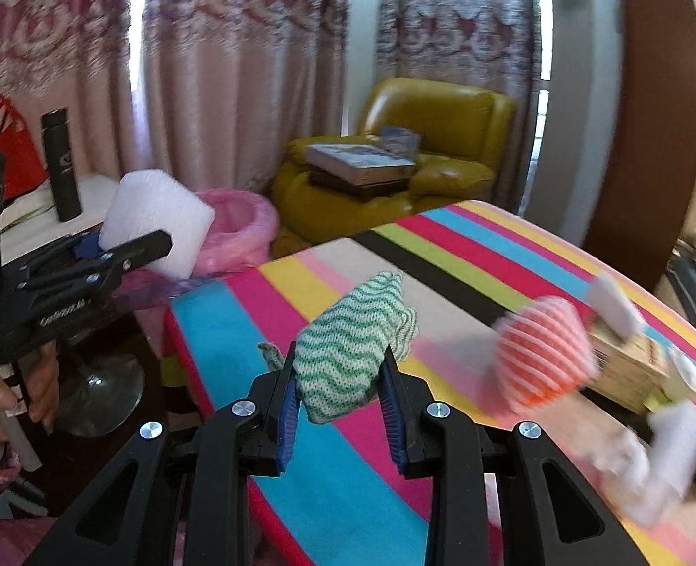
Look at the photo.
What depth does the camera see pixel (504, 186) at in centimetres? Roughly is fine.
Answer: 155 cm
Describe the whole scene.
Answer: In a room with patterned curtains and a yellow-green armchair, a black gripper holds a green and white cloth item above a table with a bright striped covering. A pink and red striped item, a small box and some white objects sit on the right side of the table. On the left, another black gripper is near a white block, with a pink-lined bin behind it.
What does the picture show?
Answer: A black two-jawed gripper holds a green and white wavy-patterned cloth item over a table with a colorful striped covering.
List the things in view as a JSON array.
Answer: ["green and white wavy-patterned cloth", "black gripper jaws", "striped table covering", "yellow-green armchair", "boxes", "curtains", "white block", "pink bin with liner", "black bottle", "red bag", "pink and red striped item", "hand"]
